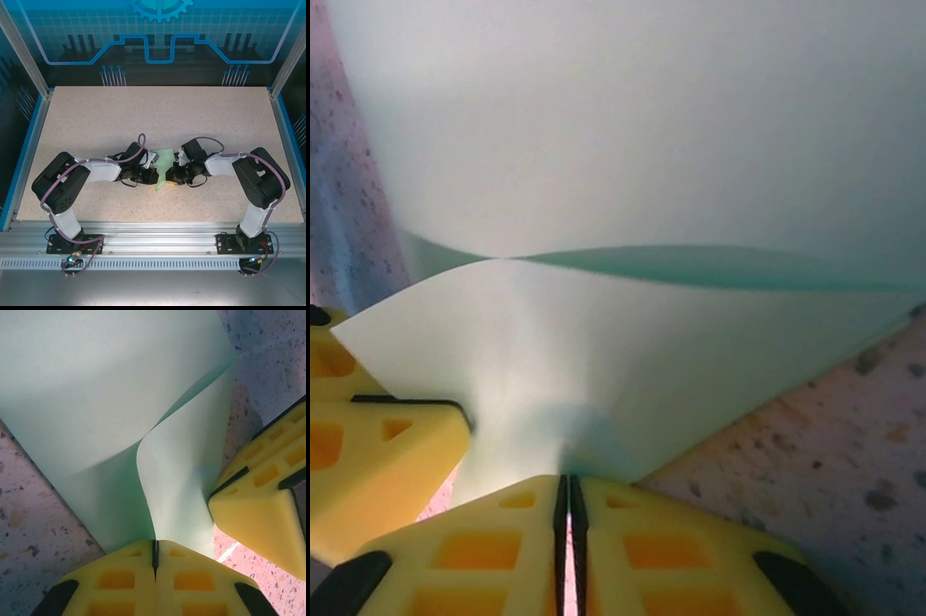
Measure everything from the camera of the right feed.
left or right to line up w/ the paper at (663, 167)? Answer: To line up with the paper at (663, 167), the gripper must shift right.
